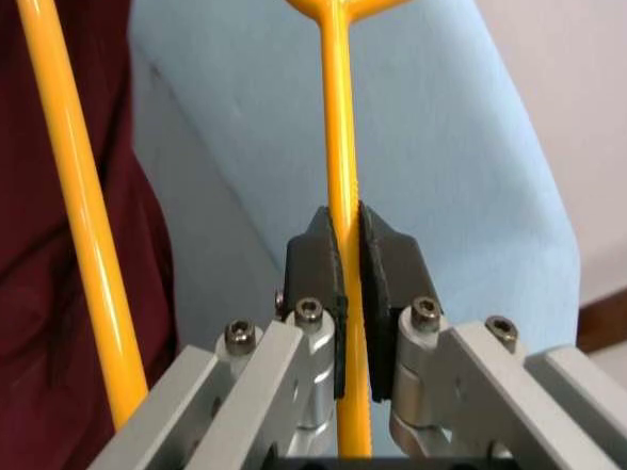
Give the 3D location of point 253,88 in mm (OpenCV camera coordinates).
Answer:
(-85, -156, 491)

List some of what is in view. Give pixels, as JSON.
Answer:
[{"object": "garment", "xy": [38, 233]}]

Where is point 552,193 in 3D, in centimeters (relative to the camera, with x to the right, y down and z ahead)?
(29.6, -3.9, 42.3)

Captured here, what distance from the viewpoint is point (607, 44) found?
0.45m

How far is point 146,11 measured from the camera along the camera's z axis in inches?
20.12

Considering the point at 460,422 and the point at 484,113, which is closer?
the point at 460,422

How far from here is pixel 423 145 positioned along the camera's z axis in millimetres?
441

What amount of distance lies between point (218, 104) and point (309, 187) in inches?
6.53

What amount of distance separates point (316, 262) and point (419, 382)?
0.04 metres

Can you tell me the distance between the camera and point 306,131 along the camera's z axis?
0.48 m

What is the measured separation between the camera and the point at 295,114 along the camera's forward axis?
48.2cm

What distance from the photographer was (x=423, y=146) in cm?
44.1

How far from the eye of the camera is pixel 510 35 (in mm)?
480

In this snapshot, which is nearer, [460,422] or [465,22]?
[460,422]

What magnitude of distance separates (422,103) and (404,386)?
390 millimetres

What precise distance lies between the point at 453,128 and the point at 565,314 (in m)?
0.21

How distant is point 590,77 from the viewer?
462 mm

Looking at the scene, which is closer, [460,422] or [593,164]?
[460,422]
